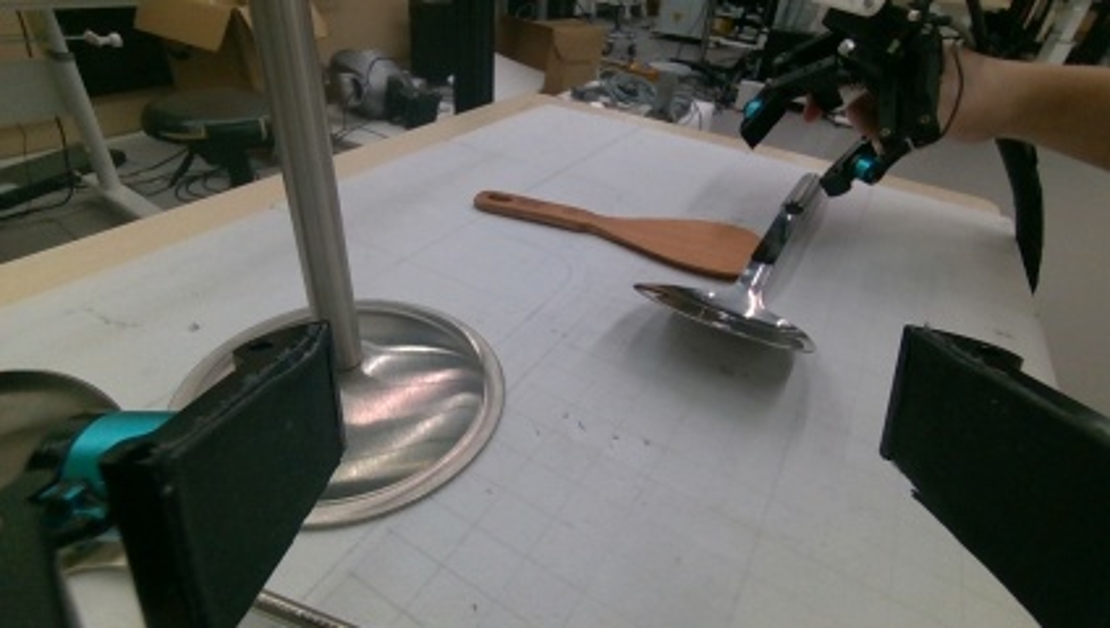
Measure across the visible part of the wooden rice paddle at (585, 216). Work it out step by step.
Actual size: about 20.7 cm
Edge pixels: (482, 191), (746, 257)
Size in the image = sqrt((746 - 482)^2 + (257 - 191)^2) = 272 px
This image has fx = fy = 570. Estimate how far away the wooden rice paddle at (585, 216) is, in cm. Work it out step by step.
Distance = focal length * actual size / size in the image = 570 * 20.7 / 272 = 43.4 cm
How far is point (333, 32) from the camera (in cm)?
271.1
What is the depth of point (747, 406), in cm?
28.3
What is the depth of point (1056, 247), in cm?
209.1
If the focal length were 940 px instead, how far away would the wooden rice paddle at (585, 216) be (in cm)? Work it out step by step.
Distance = focal length * actual size / size in the image = 940 * 20.7 / 272 = 71.5 cm
